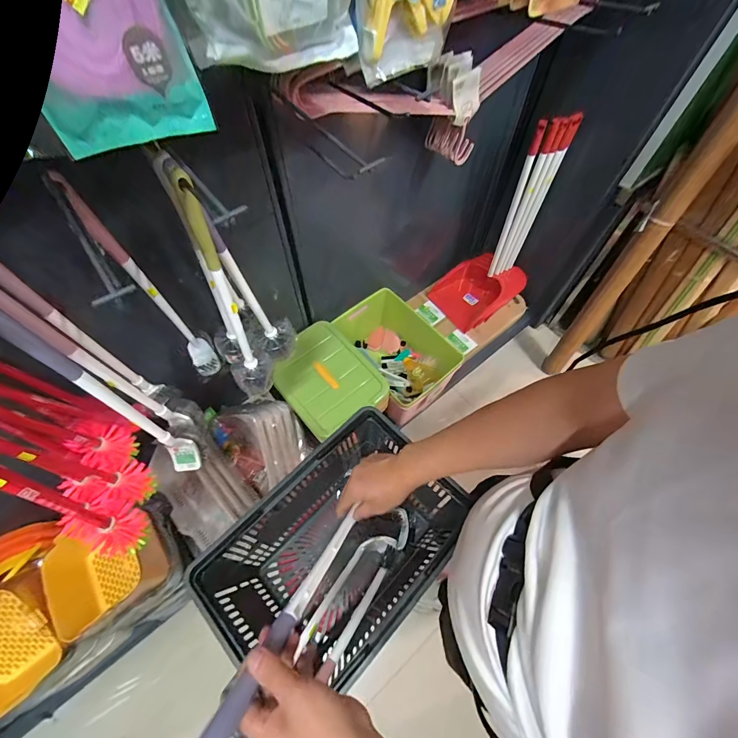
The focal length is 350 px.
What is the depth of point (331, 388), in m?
1.094
